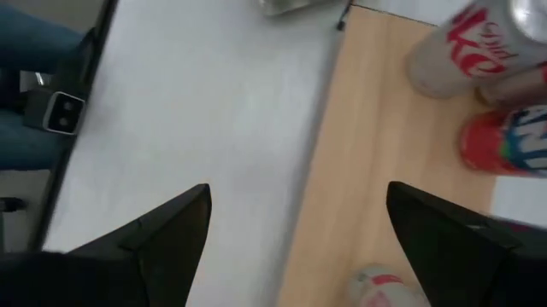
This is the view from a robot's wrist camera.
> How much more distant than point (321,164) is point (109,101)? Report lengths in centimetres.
4.4 cm
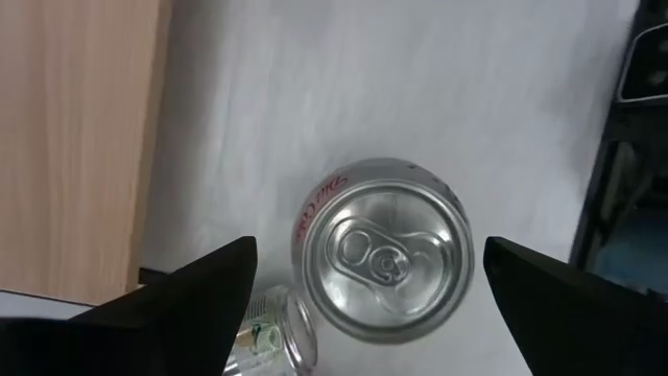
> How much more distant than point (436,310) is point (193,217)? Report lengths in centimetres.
11.9 cm
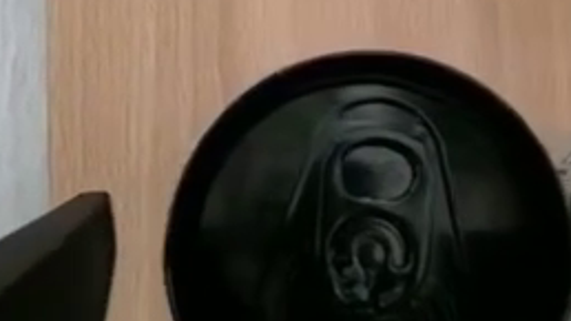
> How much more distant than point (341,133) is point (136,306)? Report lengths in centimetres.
14.4 cm
